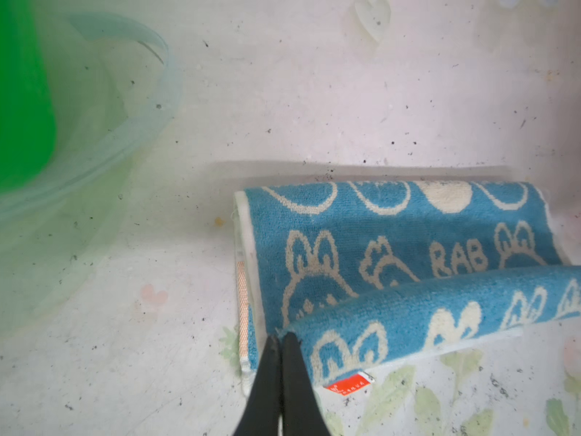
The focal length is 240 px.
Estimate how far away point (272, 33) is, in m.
0.18
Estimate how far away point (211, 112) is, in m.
0.17
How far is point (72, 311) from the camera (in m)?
0.14
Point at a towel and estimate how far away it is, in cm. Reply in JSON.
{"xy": [347, 253], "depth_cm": 15.5}
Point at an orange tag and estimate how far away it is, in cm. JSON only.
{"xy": [345, 388], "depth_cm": 17.3}
